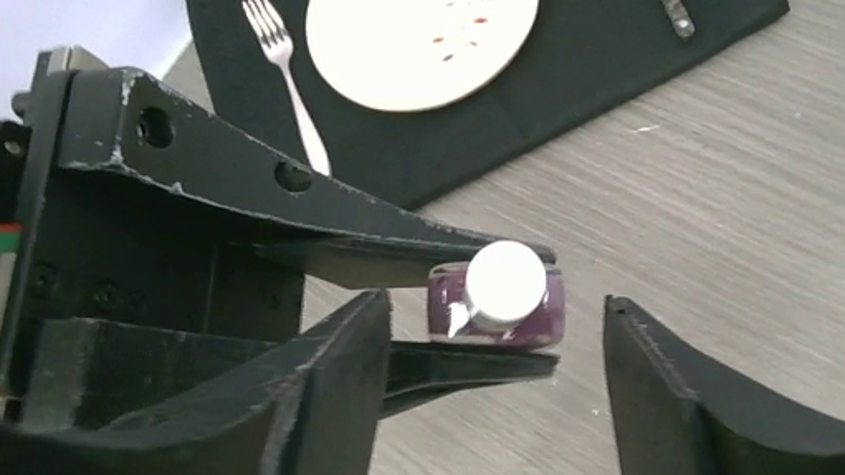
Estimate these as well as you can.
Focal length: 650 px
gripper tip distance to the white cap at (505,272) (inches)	1.1
